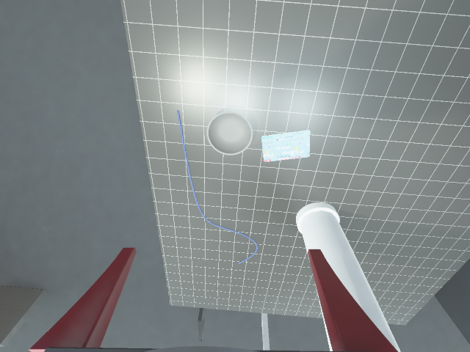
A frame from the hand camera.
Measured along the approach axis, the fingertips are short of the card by 28.3 cm.
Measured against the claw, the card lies right.
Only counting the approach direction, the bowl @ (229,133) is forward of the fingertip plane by 28.6 cm.
